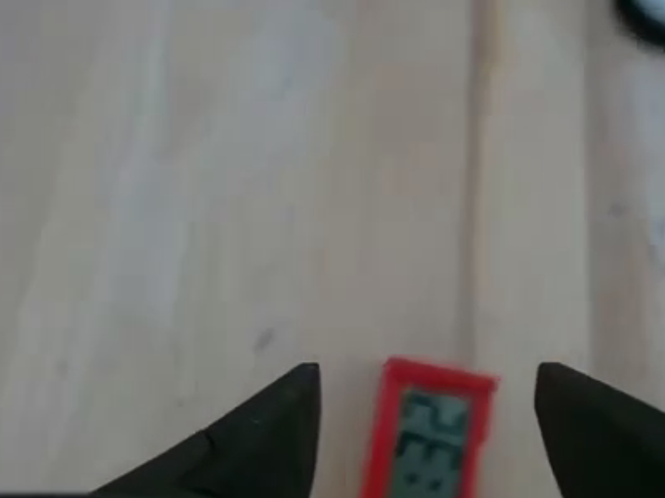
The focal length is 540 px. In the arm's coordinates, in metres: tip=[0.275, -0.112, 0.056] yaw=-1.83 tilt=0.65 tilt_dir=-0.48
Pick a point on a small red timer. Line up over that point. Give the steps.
Small red timer: pixel (425, 469)
Spot straight below the gripper: (384, 399)
Error right in the image ≈ 0.011 m
Error up in the image ≈ -0.019 m
Image right, in the arm's axes = (cos(yaw), sin(yaw)) = (cos(-1.83), sin(-1.83)) = (-0.256, -0.967)
Image up, in the arm's axes = (-sin(yaw), cos(yaw)) = (0.967, -0.256)
Move = error right * image right + error up * image up = 0.011 * (-0.256, -0.967) + (-0.019) * (0.967, -0.256) = (-0.021, -0.006) m
New position = tip + move = (0.275, -0.112) + (-0.021, -0.006) = (0.254, -0.118) m
Distance to move = sqrt((-0.021)^2 + (-0.006)^2) = 0.022 m
Already lined up (within 0.02 m)? 0.022 >= 0.02, so no
